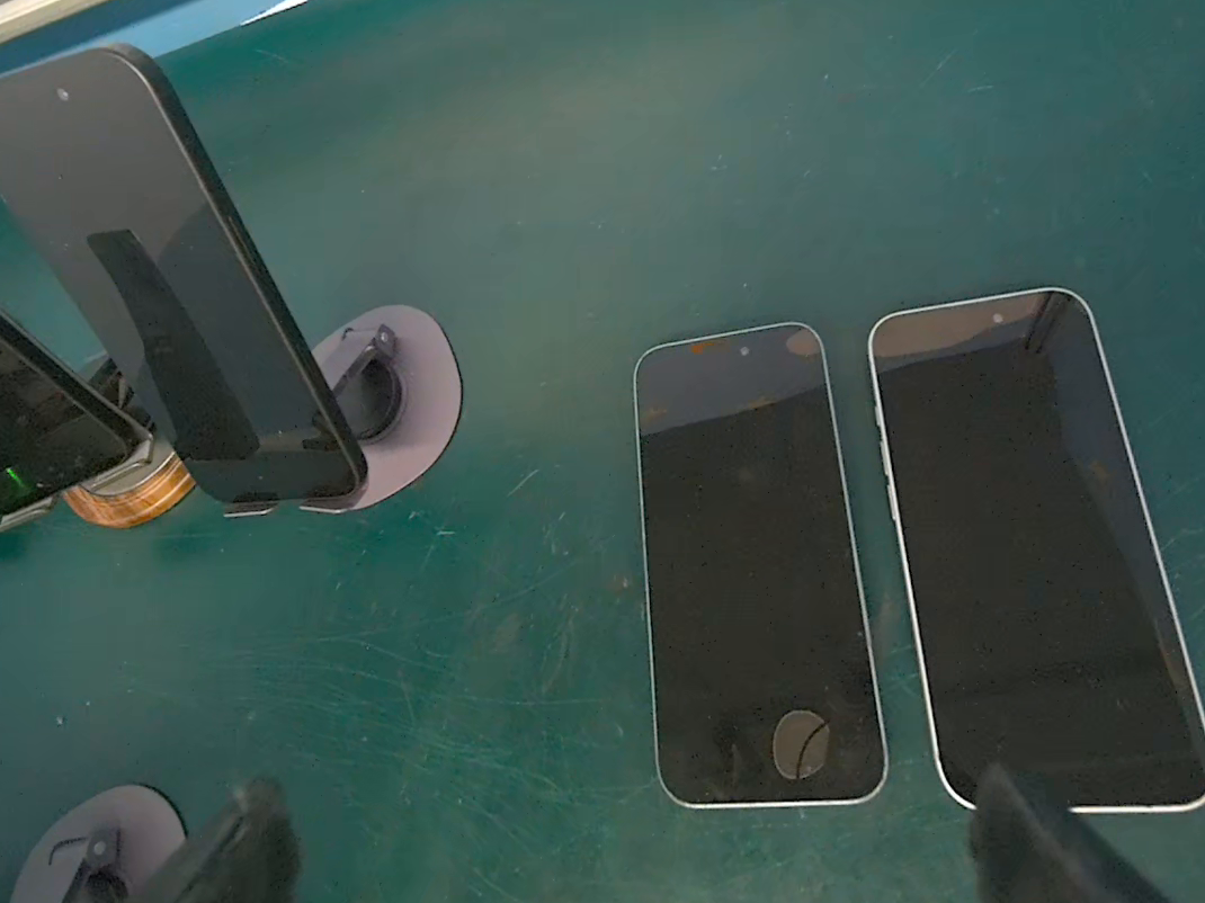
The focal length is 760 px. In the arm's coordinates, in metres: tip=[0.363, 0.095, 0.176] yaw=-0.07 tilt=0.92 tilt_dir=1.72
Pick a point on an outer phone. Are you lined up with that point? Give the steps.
Outer phone: pixel (1059, 686)
Going straight down, the gripper lands at: (754, 774)
Gap right in the picture: about 0.091 m
Gap up in the picture: about 0.021 m
Picture right, in the arm's axes = (cos(yaw), sin(yaw)) = (cos(-0.07), sin(-0.07)) = (0.998, -0.070)
Picture up, in the arm's axes = (-sin(yaw), cos(yaw)) = (0.070, 0.998)
Move = gap right * picture right + gap up * picture up = 0.091 * (0.998, -0.070) + 0.021 * (0.070, 0.998) = (0.092, 0.015) m
Goal = tip + move = (0.363, 0.095) + (0.092, 0.015) = (0.455, 0.110) m
Distance to move = sqrt(0.092^2 + 0.015^2) = 0.093 m
Lined up (within 0.02 m)? 0.093 >= 0.02, so no
